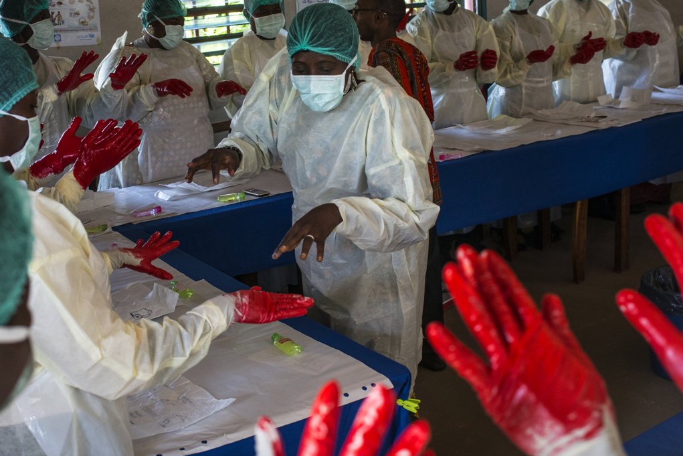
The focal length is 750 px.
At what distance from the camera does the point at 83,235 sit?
4.62 ft

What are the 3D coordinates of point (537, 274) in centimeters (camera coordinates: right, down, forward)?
(122, 28, 475)

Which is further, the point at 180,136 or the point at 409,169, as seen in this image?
the point at 180,136

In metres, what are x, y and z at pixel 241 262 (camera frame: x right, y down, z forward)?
(-0.44, 0.15, 3.26)

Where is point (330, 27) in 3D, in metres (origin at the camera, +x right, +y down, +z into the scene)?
(-0.03, -0.60, 2.24)

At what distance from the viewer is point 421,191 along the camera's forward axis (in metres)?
2.24

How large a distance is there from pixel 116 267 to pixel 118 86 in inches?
75.5

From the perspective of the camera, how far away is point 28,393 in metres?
1.47

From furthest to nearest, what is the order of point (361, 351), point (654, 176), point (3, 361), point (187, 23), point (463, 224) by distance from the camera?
point (187, 23) > point (654, 176) > point (463, 224) > point (361, 351) > point (3, 361)

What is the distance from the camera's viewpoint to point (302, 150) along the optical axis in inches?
97.8

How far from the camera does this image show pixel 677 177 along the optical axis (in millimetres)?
5936

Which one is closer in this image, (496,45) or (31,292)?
(31,292)

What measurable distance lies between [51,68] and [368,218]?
2998 millimetres

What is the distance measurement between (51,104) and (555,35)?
3.72 metres

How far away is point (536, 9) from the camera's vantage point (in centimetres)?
756

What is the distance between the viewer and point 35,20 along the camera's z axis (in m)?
4.15

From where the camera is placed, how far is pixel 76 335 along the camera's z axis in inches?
51.5

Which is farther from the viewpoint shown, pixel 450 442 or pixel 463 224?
pixel 463 224

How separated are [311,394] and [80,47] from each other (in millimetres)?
4319

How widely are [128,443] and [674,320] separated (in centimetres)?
276

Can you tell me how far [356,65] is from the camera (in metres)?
2.38

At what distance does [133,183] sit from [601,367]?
2.81m

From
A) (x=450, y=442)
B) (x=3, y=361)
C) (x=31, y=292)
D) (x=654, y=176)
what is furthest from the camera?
(x=654, y=176)
